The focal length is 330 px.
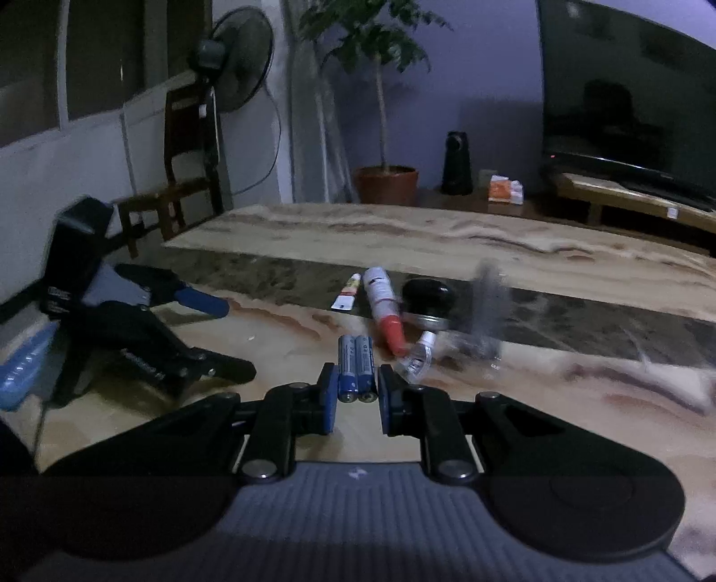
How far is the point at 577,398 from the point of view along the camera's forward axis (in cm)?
20.0

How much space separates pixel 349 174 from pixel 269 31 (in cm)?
71.0

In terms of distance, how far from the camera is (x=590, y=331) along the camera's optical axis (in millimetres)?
265

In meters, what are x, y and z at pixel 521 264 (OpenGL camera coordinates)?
(0.209, 0.035, -0.396)

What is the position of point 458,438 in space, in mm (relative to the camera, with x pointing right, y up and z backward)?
(23, -33, -68)

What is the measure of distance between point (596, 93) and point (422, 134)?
0.823 metres

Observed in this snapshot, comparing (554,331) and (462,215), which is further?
(462,215)

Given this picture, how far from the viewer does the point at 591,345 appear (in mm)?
247

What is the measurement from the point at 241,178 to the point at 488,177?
1078 millimetres

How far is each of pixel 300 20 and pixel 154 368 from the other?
1303mm

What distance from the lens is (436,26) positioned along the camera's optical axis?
1.117m

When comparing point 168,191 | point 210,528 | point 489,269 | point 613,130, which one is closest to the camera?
point 210,528

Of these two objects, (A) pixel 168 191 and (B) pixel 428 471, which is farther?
(A) pixel 168 191

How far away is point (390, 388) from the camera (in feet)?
0.361

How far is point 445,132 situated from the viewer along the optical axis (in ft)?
4.478

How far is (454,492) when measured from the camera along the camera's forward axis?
0.047 metres

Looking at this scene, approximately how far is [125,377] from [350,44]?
1230 mm

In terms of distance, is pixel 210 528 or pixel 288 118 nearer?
pixel 210 528

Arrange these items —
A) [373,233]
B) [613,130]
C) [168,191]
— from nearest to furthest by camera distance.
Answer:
[373,233], [613,130], [168,191]

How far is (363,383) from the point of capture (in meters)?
0.129

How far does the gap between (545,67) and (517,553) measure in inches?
51.21

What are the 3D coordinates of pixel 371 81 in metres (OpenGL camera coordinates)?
(0.057, 1.001, -1.366)

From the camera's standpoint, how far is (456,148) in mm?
1166
